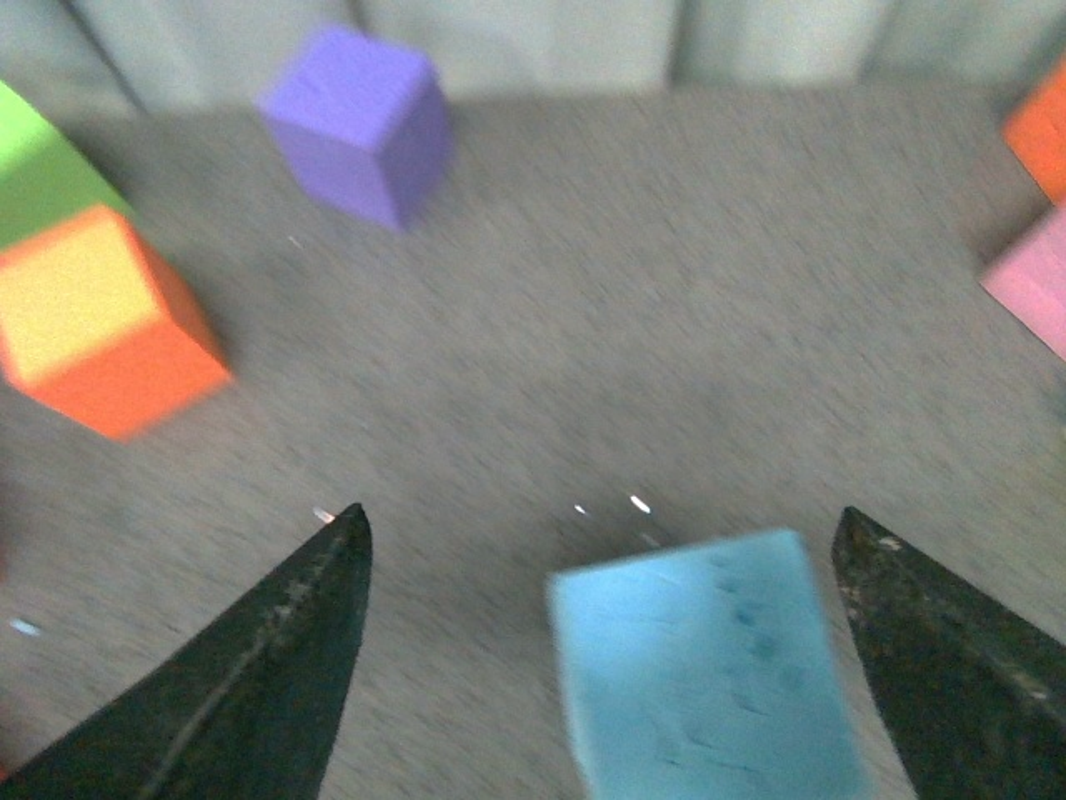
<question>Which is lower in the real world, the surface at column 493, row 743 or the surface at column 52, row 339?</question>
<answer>surface at column 493, row 743</answer>
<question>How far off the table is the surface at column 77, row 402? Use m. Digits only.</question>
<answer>0.029</answer>
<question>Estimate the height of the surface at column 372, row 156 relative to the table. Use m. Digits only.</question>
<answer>0.041</answer>
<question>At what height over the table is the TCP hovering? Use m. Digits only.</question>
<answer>0.173</answer>
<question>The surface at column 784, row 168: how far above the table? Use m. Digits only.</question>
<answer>0.000</answer>
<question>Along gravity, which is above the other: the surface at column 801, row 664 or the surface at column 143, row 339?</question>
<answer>surface at column 801, row 664</answer>
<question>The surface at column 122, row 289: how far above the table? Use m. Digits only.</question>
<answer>0.049</answer>
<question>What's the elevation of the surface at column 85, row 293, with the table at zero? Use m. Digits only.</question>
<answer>0.050</answer>
